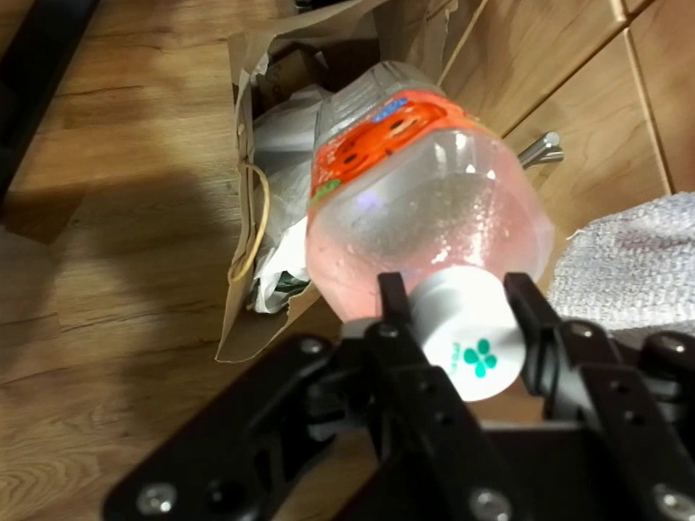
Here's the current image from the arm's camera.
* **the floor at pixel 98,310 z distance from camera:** 0.882 m
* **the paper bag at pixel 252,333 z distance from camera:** 0.499 m
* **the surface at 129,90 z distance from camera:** 0.942 m
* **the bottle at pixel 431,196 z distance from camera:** 0.191 m
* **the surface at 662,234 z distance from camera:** 0.232 m
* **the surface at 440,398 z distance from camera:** 0.095 m
